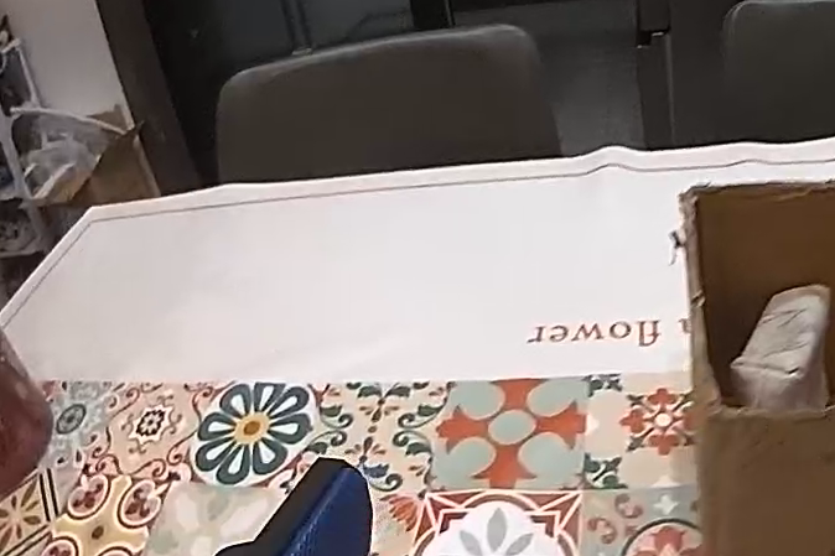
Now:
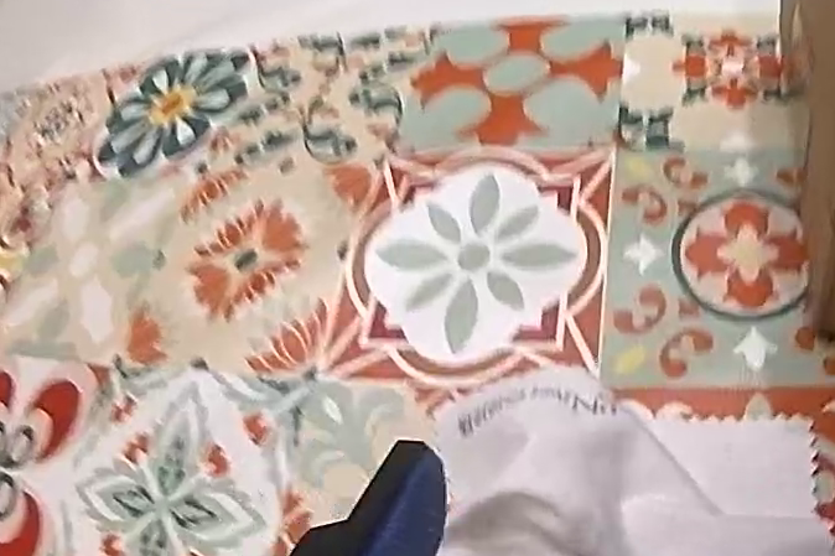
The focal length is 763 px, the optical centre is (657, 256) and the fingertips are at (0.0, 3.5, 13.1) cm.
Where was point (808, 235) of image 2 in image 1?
[705, 553]
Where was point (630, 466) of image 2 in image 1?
out of view
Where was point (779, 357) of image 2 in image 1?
out of view
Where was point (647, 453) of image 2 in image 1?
out of view
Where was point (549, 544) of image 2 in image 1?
out of view
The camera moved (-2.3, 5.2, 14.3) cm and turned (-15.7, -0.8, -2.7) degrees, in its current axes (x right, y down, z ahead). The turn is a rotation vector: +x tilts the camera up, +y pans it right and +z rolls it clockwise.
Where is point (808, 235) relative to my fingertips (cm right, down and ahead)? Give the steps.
In image 1: (705, 553)
Lens distortion: small
With the camera's turn undone = (705, 553) rotated by (15.7, 0.8, 2.7) degrees = (704, 333)
Disparity in x = 704 - 808 = -104 px
Pixels from centre = 704 - 657 = 47 px
Depth = (focal length · move right - pixels from centre · move ahead) / disparity = (763 · (-2.3) - 47 · 14.3) / (-104) = (-1754.9 - 672.1) / (-104) = -2427 / (-104) = 23.3 cm
Right of the camera = (x - centre x) · depth / focal length = (808 - 657) · 23.3 / 763 = 4.6 cm
Down from the camera = (y - centre y) · depth / focal length = (235 - 256) · 23.3 / 763 = -0.6 cm
Offset = (right, down, depth) - fingertips = (4.6, -0.6, 23.3) - (0.0, 3.5, 13.1) = (4.6, -4.1, 10.2) cm
Is that point where the fingertips would close? no
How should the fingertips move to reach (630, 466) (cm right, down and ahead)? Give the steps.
In image 1: out of view, so can't triangulate
Depth ≈ 19.0 cm
Right of the camera ≈ -0.7 cm
Down from the camera ≈ 5.4 cm
Offset = (right, down, depth) - fingertips = (-0.7, 5.4, 19.0) - (0.0, 3.5, 13.1) = (-0.7, 1.9, 5.9) cm
Is that point where the fingertips would close? no
